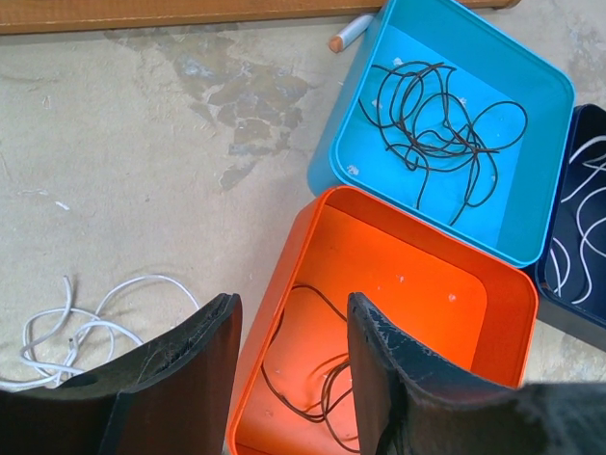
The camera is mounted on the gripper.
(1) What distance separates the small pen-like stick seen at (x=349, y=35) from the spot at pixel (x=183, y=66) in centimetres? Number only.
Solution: 14.2
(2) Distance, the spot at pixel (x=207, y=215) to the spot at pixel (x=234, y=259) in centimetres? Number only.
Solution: 3.8
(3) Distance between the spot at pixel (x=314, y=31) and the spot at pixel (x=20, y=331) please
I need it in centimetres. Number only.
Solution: 31.4
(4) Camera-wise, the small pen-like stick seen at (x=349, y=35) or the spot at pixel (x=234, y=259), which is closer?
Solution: spot at pixel (x=234, y=259)
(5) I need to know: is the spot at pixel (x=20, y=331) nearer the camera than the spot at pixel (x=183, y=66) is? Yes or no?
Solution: Yes
